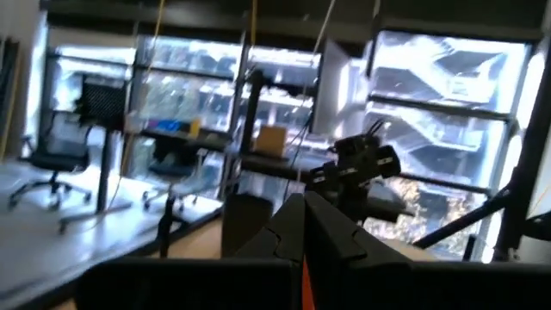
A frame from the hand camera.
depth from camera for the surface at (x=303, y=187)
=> approx. 48.9in
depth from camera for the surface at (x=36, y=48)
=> approx. 140.0in
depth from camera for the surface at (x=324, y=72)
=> approx. 41.3in
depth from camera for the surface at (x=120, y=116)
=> approx. 86.3in
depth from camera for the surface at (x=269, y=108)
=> approx. 131.1in
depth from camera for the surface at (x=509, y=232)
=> approx. 24.5in
